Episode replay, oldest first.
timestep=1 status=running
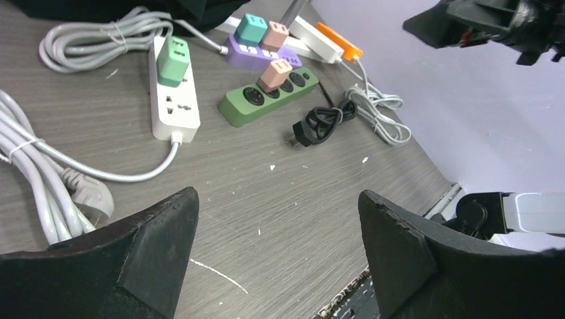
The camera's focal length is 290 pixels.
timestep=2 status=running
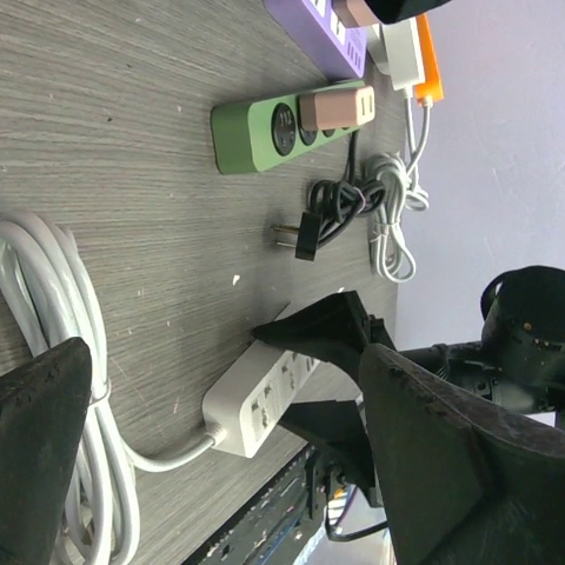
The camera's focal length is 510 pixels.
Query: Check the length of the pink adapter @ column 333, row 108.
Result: ~5.4cm.
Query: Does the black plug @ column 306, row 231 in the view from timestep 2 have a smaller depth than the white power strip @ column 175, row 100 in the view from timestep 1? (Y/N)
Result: N.
